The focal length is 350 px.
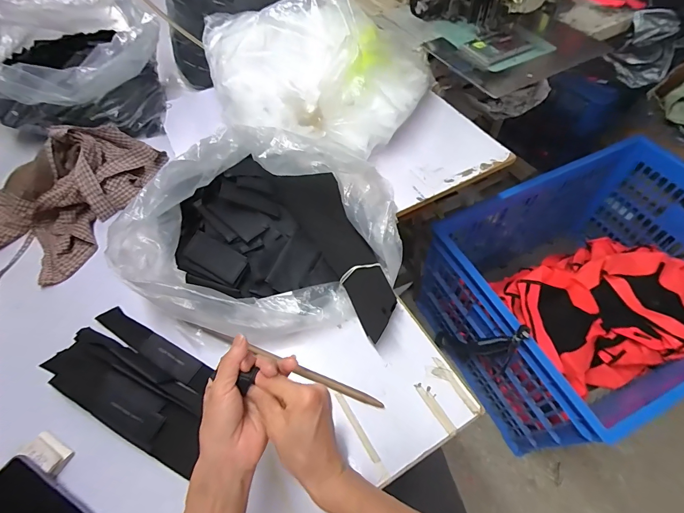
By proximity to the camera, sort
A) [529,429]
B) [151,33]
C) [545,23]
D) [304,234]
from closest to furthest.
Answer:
[304,234] → [151,33] → [529,429] → [545,23]

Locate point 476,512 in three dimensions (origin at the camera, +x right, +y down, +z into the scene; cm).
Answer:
(38.1, 72.3, 98.7)

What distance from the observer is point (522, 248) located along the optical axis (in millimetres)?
1389

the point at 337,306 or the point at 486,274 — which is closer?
the point at 337,306

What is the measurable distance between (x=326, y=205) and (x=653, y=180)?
117.9 centimetres

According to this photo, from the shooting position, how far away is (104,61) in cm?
73.3

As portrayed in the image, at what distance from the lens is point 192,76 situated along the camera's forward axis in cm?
93.9

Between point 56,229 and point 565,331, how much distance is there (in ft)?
4.584

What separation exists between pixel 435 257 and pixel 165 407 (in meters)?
0.841

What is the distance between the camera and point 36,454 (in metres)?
0.445

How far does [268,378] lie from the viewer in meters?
0.341

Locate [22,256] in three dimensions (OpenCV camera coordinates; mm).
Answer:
(-586, 0, 640)

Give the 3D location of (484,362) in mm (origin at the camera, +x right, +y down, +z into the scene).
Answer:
(444, 331, 1088)

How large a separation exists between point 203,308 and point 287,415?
0.838ft

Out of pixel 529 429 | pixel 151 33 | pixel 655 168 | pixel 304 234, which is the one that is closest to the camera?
pixel 304 234

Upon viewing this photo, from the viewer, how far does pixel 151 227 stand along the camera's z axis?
502 millimetres

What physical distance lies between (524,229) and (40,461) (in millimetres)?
1379

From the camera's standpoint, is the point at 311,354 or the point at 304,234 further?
the point at 304,234

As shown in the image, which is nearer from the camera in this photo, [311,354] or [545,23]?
[311,354]

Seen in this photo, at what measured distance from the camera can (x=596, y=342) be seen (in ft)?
3.624

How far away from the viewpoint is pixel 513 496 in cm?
101.9

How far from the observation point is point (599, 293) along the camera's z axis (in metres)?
1.132

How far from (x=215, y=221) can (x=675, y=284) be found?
4.600ft
